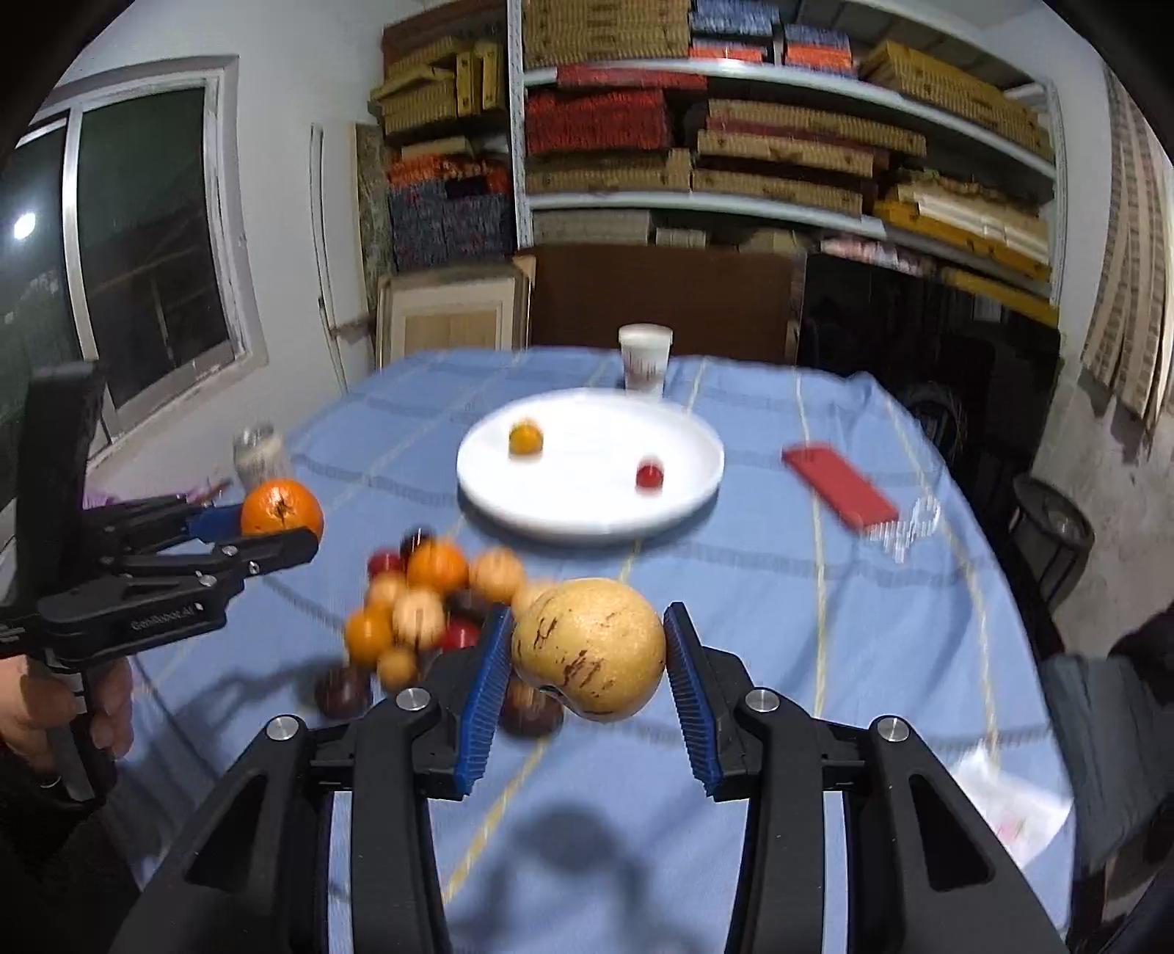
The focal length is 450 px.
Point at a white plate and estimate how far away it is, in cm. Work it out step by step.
Location: (580, 492)
Edge pixels: (457, 466), (722, 461)
Span in pixels = √((722 − 457)² + (466 − 461)²) = 265 px
Real span ≈ 25.0 cm
Depth = focal length × real span / span in pixels = 450 × 25.0 / 265 = 42.5 cm
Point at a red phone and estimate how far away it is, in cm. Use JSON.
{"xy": [829, 475], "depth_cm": 43.3}
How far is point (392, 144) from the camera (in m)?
1.272
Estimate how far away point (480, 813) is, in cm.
19.4
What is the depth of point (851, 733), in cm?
6.8
